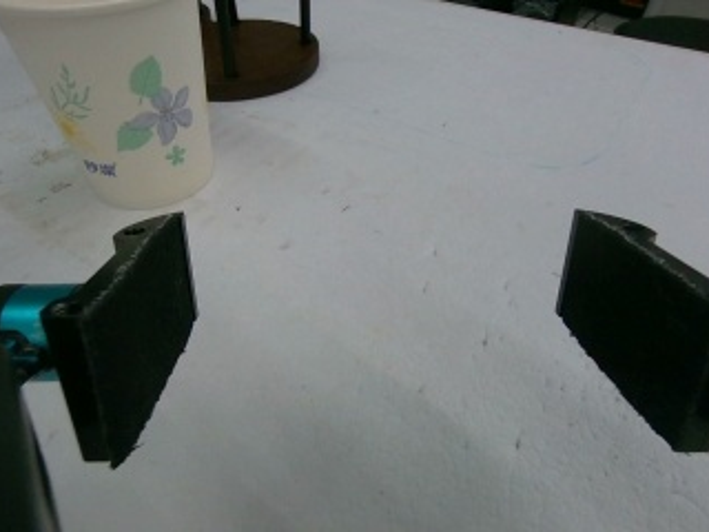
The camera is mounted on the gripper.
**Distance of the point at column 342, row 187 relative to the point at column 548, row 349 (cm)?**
10.7 cm

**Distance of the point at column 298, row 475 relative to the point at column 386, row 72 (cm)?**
25.1 cm

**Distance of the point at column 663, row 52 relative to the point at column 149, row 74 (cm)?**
33.1 cm

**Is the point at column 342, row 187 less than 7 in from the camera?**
No

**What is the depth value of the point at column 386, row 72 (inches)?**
11.8 in

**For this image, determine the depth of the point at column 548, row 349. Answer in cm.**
15.2 cm

